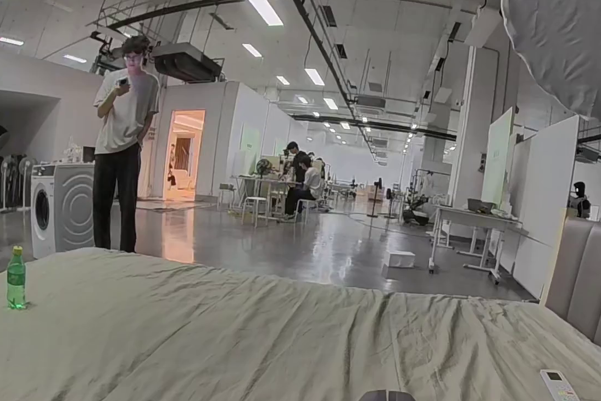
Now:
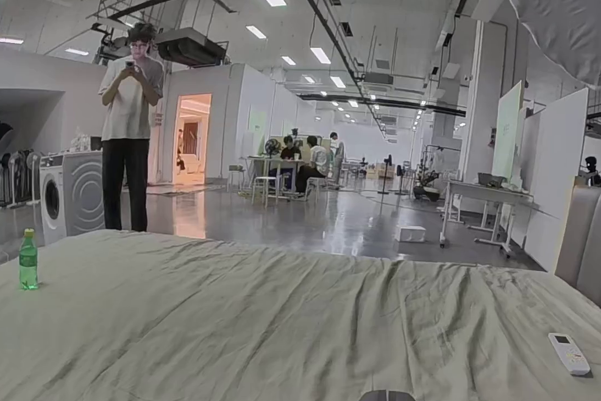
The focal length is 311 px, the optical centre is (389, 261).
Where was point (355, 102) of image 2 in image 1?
[346, 123]
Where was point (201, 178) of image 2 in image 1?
[191, 195]
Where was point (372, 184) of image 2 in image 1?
[361, 207]
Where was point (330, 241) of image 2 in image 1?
[318, 264]
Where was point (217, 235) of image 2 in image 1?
[206, 255]
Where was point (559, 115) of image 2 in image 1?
[549, 141]
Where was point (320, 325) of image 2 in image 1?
[313, 364]
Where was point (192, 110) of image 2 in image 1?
[185, 125]
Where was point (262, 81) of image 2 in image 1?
[255, 100]
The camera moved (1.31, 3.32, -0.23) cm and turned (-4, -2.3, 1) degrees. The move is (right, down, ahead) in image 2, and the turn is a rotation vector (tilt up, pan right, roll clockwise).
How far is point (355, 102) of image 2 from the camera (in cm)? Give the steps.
Match in image 1: (346, 123)
Lens distortion: too large to triangulate
Depth ~ 681.7 cm
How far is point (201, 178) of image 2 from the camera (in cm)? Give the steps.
Match in image 1: (191, 195)
Lens distortion: too large to triangulate
Depth ~ 655.4 cm
